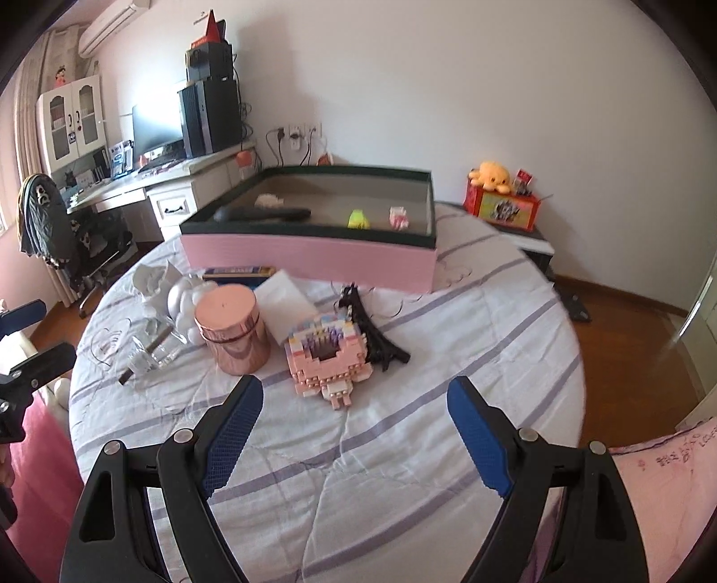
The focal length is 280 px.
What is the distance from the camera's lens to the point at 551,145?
934 millimetres

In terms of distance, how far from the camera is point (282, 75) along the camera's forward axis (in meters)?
0.978

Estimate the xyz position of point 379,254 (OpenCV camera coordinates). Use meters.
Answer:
(0.023, -0.046, 0.236)

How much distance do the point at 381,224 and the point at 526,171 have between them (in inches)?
48.99

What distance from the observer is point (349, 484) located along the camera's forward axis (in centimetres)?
12.8

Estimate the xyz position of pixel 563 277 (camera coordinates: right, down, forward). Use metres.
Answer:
(1.337, -0.189, 1.377)

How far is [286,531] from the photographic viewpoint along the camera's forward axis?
0.345 ft

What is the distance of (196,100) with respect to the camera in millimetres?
804

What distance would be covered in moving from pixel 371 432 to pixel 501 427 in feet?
0.315

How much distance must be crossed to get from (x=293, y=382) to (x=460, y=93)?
4.510 ft

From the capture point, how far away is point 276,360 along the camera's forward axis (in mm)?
197

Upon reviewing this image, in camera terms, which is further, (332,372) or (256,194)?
(256,194)

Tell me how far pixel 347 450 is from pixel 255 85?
1591 millimetres

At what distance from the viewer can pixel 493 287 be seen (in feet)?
0.833

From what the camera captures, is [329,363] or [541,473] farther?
[329,363]

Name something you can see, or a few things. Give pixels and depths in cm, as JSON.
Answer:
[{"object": "black tower model", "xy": [374, 330], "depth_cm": 20.3}, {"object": "copper tin", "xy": [233, 334], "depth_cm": 16.3}, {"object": "pink brick model", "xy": [330, 357], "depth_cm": 17.6}, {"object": "pink box", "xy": [309, 258], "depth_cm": 25.5}, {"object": "plush toy", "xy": [490, 176], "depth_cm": 98.3}, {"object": "striped white tablecloth", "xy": [403, 449], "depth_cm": 14.3}]

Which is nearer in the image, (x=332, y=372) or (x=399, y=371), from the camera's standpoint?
(x=332, y=372)

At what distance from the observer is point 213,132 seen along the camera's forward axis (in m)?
0.939
